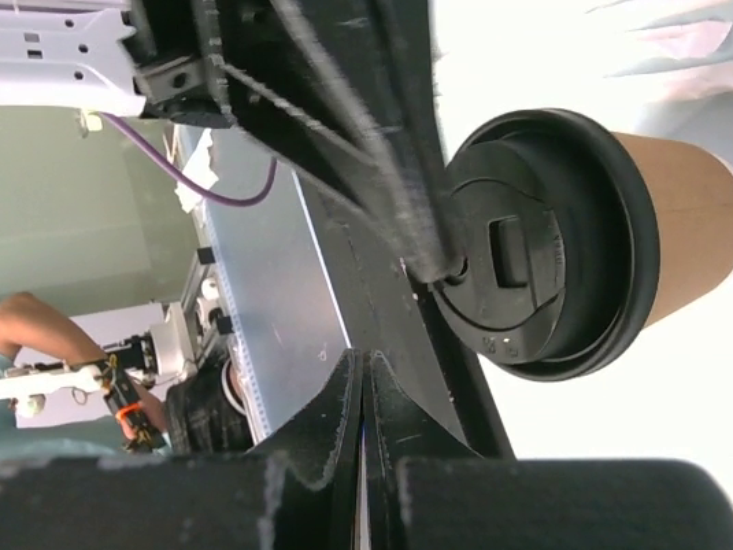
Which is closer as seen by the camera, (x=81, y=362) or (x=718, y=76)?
(x=718, y=76)

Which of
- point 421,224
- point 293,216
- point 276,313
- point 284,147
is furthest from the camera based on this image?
point 276,313

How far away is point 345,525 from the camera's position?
0.183ft

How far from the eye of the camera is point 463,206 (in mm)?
181

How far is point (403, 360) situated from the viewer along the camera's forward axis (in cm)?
41.7

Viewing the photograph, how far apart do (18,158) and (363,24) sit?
1874mm

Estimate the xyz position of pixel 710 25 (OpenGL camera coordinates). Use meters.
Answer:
(0.126, 0.091, -0.198)

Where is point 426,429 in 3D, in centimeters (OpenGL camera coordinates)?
(1.0, -2.6, -8.8)

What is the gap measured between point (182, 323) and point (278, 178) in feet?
1.993

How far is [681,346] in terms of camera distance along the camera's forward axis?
0.736 ft

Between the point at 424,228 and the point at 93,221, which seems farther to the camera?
the point at 93,221

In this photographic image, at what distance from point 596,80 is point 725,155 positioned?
0.217ft

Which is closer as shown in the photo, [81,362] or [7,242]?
[81,362]

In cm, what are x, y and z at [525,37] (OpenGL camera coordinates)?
(7.9, 11.8, -26.9)

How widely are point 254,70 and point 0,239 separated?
199.9cm

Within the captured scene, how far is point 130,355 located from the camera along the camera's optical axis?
1075mm

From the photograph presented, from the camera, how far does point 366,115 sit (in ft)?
0.404

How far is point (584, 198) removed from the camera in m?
0.146

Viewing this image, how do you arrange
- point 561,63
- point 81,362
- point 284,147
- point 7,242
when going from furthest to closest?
1. point 7,242
2. point 81,362
3. point 561,63
4. point 284,147

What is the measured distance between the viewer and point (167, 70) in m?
0.151

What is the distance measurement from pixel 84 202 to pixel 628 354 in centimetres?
192.0

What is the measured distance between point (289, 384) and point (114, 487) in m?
0.646

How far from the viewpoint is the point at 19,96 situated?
1.201 ft
